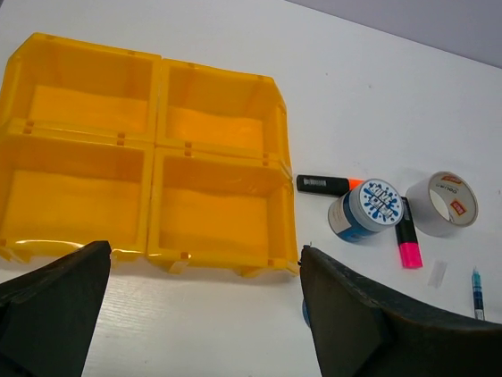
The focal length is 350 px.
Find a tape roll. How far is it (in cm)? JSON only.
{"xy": [446, 204], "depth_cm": 53.8}
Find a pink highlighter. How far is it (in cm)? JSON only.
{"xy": [408, 245], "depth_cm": 47.8}
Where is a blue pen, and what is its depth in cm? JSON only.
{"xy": [476, 280], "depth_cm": 49.9}
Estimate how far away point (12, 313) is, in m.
0.08
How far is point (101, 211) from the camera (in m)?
0.41
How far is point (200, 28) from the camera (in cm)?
54.2
